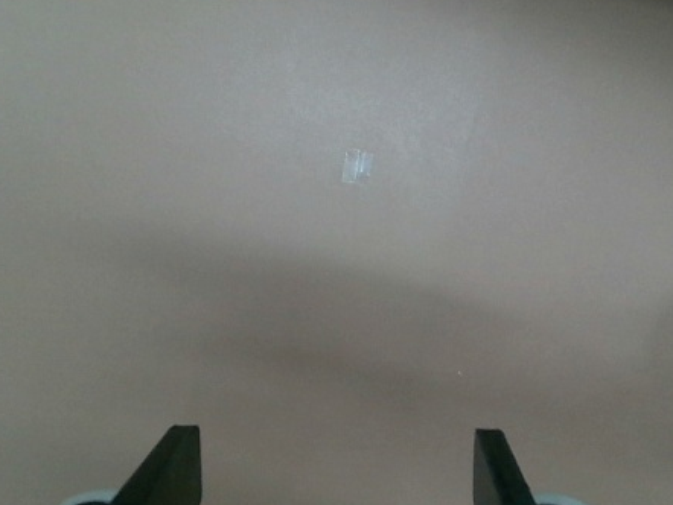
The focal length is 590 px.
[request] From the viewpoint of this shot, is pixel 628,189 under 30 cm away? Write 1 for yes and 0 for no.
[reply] 0
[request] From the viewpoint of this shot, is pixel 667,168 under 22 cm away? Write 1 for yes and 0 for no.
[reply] 0
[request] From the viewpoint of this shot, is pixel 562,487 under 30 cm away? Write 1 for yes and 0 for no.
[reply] 0
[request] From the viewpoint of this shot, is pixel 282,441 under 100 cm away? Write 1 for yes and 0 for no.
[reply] 1
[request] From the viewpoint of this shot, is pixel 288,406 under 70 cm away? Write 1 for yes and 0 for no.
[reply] 1
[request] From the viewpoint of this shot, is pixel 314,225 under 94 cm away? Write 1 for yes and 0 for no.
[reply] 1
